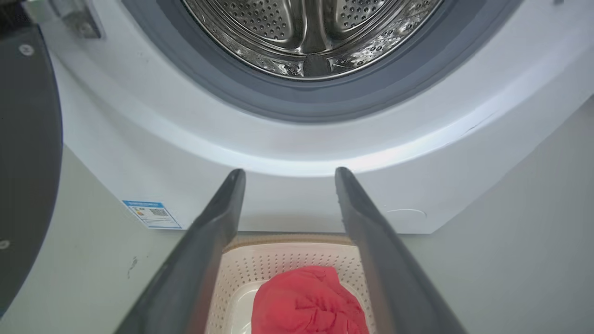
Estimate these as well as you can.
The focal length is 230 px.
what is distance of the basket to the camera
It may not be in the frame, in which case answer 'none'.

about 37.9 cm

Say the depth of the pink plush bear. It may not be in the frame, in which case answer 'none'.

none

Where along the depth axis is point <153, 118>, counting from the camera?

about 26.4 cm

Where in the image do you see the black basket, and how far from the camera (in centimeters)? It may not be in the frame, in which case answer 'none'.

none

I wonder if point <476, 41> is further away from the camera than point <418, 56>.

no

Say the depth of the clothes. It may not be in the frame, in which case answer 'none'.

about 31.3 cm

